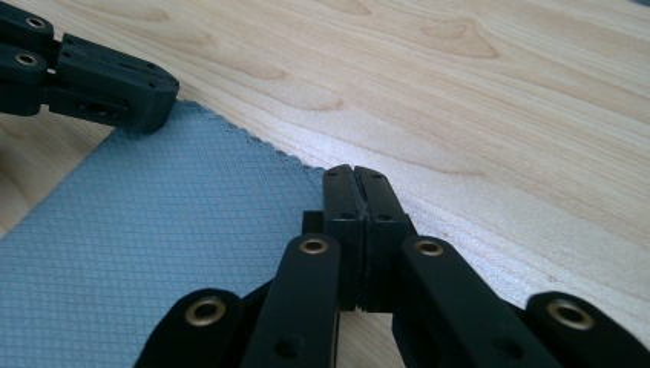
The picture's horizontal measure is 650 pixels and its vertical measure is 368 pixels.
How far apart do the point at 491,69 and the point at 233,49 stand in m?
0.126

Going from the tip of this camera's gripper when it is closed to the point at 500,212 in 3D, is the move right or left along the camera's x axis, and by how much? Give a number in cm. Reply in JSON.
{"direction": "right", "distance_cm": 5.7}

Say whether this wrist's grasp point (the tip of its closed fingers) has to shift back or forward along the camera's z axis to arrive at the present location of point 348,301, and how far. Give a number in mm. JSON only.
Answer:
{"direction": "back", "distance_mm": 31}

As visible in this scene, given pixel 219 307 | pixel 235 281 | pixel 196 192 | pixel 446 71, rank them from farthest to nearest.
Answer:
1. pixel 446 71
2. pixel 196 192
3. pixel 235 281
4. pixel 219 307

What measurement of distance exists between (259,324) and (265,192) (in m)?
0.070

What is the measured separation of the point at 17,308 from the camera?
0.120 meters

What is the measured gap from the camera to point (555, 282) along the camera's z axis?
0.366 feet

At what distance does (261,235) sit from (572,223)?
111 millimetres

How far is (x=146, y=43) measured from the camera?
0.583 ft

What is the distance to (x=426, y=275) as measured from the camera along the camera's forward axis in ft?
0.205

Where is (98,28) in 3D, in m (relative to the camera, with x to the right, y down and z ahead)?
(-0.127, -0.088, 0.187)

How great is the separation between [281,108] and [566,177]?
12.0cm

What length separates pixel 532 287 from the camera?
0.365 feet

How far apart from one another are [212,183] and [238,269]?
1.43 inches

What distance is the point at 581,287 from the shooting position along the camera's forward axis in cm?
11.0

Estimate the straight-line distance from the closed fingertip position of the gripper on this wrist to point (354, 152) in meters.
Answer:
0.033

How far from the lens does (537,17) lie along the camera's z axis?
0.163 m

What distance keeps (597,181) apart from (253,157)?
131mm

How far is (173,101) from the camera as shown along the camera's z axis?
0.456ft

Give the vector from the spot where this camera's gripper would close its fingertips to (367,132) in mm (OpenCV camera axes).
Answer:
(9, -28, 30)

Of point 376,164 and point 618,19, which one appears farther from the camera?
point 618,19

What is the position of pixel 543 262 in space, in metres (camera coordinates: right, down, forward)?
(0.076, 0.027, 0.114)

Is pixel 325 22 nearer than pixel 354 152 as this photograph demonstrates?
No

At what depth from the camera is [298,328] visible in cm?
5.0

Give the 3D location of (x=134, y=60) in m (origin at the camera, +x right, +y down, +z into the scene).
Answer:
(-0.076, -0.049, 0.132)

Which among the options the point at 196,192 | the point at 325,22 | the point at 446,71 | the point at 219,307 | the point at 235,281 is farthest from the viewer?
the point at 325,22

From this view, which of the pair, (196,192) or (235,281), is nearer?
(235,281)
